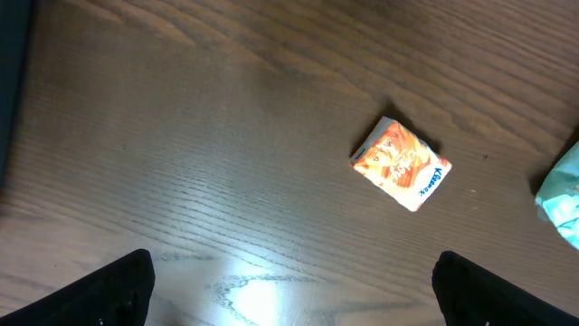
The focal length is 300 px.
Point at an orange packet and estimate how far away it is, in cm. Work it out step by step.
Position in the image: (394, 159)
Edges: (367, 138), (434, 190)
Size in pixels = √((434 − 367)² + (190 − 138)²) = 85 px
Physical size ≈ 7.4 cm
Distance from the camera = focal length × physical size ÷ size in pixels = 300 × 7.4 ÷ 85 = 26.1 cm
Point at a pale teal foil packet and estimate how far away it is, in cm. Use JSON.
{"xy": [557, 196], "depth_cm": 27.4}
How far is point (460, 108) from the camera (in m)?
0.27
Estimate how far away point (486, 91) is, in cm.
27.4
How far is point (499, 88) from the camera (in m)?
0.27
